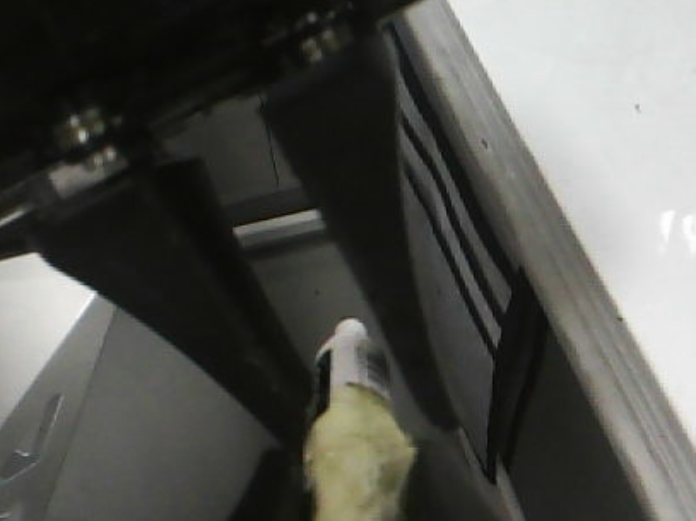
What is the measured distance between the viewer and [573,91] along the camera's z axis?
11.46 inches

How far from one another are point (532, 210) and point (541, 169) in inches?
0.63

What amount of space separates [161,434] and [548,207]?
1009 millimetres

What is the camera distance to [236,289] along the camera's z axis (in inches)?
5.70

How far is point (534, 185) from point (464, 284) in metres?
0.249

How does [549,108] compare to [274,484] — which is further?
[549,108]

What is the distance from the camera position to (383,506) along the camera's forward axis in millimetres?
104

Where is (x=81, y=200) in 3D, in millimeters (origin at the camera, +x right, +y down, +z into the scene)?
(-41, -9, 129)

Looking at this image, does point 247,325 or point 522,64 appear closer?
point 247,325

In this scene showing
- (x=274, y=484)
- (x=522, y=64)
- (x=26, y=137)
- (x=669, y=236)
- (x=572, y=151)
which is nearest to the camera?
(x=274, y=484)

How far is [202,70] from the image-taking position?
0.133 metres

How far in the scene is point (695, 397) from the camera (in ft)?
0.752

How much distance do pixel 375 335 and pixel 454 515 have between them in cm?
17.8

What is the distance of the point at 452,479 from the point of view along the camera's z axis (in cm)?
9.9

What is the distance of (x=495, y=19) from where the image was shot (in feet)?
1.085

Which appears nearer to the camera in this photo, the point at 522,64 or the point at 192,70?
the point at 192,70

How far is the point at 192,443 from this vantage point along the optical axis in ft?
3.888

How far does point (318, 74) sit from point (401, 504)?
65 mm

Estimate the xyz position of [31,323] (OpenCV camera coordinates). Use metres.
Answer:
(-0.157, 0.032, 0.419)

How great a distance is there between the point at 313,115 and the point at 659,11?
0.188 m

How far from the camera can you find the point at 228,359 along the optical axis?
14.2 cm

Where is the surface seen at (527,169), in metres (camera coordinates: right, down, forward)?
(0.063, -0.032, 0.296)

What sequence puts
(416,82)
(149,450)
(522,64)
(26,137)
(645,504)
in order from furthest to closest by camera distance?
(149,450), (416,82), (522,64), (645,504), (26,137)
